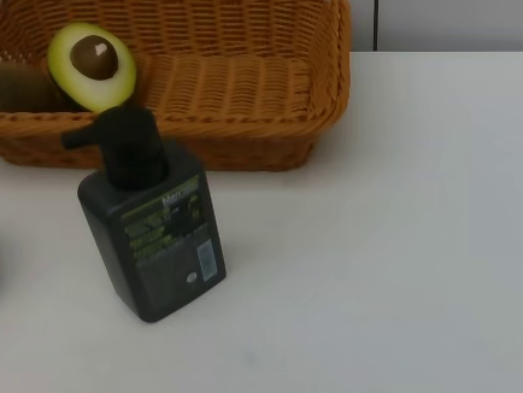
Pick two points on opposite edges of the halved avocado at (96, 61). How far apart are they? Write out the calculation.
Real size ~ 6.1 cm
Opposite edges: (66, 92), (119, 39)
Size in pixels = sqrt((119 - 66)**2 + (92 - 39)**2) = 75 px
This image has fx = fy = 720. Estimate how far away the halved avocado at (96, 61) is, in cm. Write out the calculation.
Depth = focal length * real size / size in pixels = 720 * 6.1 / 75 = 58.6 cm
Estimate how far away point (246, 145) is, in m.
0.517
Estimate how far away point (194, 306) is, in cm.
46.5
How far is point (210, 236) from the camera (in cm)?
44.6
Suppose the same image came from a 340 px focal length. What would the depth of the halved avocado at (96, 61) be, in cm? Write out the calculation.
Depth = focal length * real size / size in pixels = 340 * 6.1 / 75 = 27.7 cm
